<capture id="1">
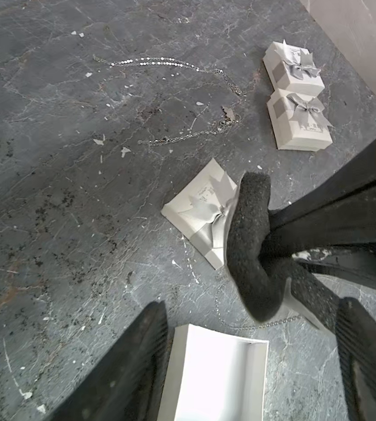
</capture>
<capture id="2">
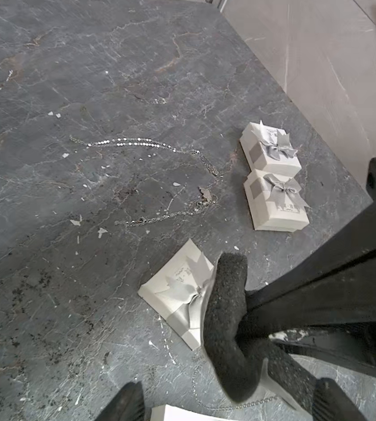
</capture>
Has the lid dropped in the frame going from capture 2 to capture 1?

no

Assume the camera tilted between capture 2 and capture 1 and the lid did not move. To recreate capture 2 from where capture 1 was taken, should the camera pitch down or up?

up

